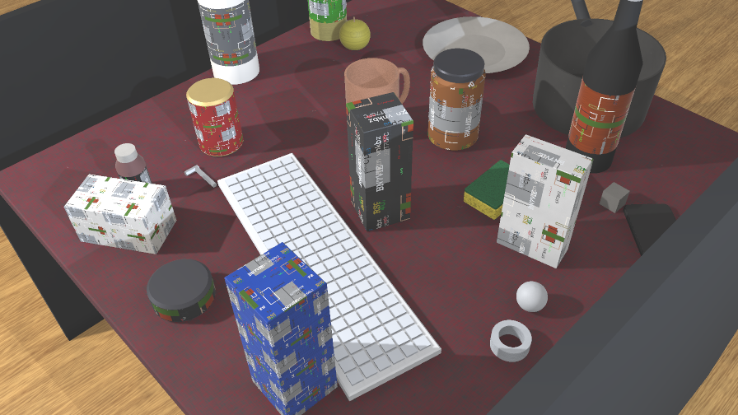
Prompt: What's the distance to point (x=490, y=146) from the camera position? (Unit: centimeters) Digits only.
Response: 112.1

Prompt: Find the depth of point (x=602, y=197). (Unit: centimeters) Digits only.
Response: 101.0

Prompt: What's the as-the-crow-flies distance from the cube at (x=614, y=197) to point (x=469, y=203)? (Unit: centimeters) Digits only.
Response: 21.1

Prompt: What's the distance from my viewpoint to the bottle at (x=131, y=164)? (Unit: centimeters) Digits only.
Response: 100.1

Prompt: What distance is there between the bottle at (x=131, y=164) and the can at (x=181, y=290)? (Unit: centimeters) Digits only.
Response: 23.9

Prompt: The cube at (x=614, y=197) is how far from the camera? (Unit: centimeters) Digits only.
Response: 99.2

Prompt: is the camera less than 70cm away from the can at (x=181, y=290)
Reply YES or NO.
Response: NO

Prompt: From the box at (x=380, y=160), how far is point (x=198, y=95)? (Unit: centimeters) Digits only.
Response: 33.7

